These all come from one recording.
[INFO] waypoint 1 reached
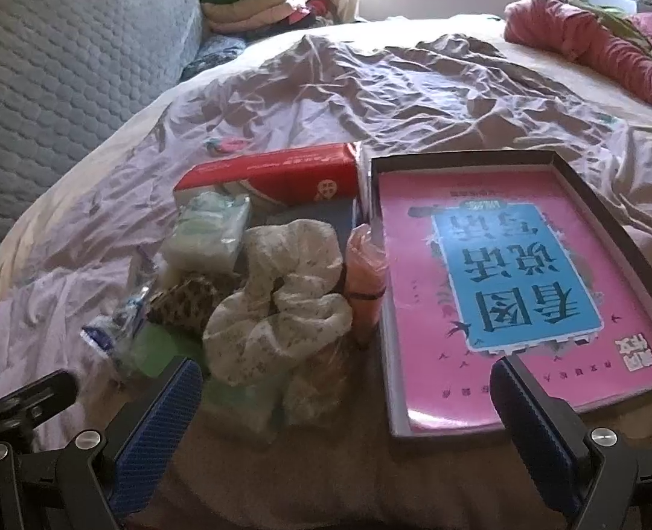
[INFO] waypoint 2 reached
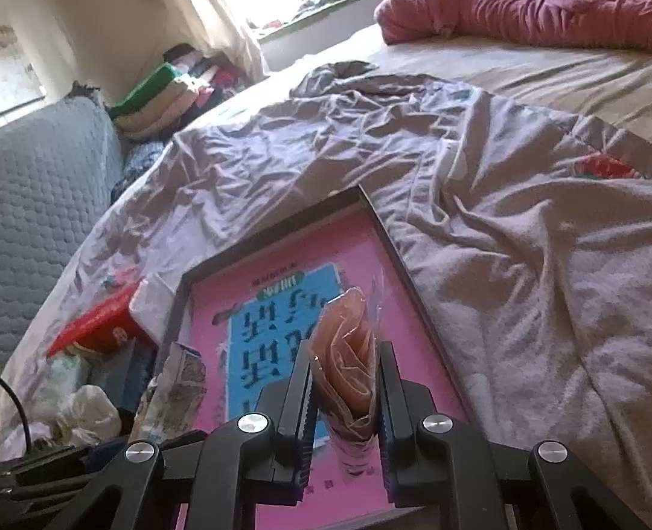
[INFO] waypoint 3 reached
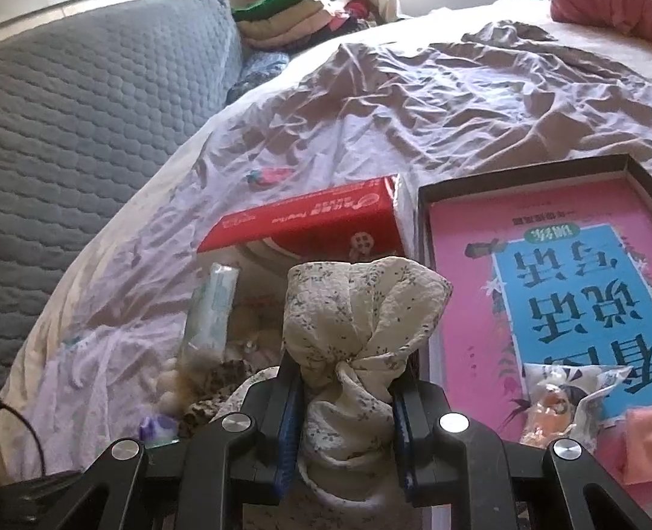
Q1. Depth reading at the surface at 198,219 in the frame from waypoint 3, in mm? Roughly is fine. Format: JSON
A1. {"answer_mm": 525}

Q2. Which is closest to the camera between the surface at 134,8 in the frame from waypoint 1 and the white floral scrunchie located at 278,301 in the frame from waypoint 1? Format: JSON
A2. {"answer": "white floral scrunchie located at 278,301 in the frame from waypoint 1"}

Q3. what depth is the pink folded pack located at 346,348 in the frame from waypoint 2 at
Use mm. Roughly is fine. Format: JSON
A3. {"answer_mm": 96}

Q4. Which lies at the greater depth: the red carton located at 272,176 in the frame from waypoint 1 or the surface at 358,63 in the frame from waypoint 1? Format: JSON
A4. {"answer": "surface at 358,63 in the frame from waypoint 1"}

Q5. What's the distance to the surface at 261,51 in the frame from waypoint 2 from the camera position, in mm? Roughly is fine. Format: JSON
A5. {"answer_mm": 2287}

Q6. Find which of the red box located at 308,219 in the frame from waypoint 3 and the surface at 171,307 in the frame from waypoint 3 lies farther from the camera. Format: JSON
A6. {"answer": "surface at 171,307 in the frame from waypoint 3"}

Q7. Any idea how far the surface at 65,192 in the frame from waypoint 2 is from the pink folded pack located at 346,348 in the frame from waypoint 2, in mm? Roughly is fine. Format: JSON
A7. {"answer_mm": 1409}

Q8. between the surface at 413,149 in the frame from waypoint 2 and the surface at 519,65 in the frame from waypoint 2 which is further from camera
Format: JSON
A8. {"answer": "surface at 519,65 in the frame from waypoint 2"}

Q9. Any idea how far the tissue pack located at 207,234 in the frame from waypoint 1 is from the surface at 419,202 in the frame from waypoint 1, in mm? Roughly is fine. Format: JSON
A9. {"answer_mm": 205}

